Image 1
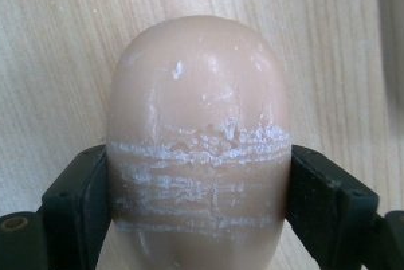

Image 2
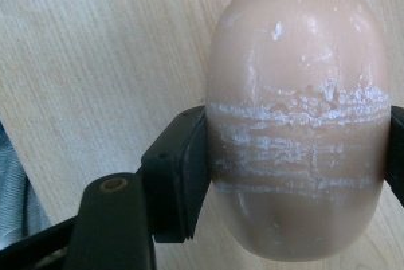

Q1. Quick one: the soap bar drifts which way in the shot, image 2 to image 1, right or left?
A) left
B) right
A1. A

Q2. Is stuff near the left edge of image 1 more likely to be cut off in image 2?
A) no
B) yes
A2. A

